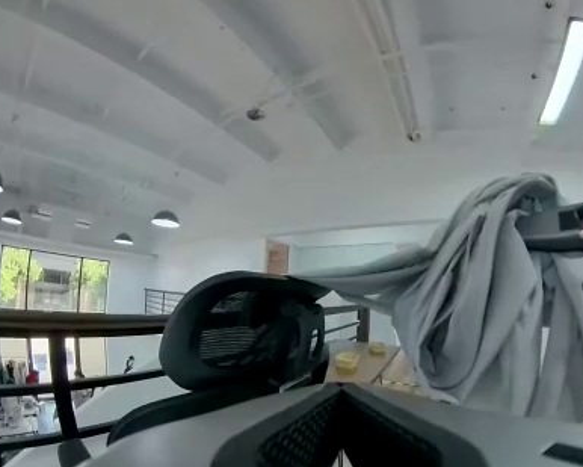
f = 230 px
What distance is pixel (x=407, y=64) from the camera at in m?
1.89
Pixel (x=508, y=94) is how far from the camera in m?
1.77
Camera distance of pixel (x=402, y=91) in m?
2.22
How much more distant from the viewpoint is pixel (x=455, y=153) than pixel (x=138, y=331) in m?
1.78
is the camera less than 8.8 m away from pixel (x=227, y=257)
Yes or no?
Yes
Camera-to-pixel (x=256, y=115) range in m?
2.33
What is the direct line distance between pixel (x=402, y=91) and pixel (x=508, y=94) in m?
1.30
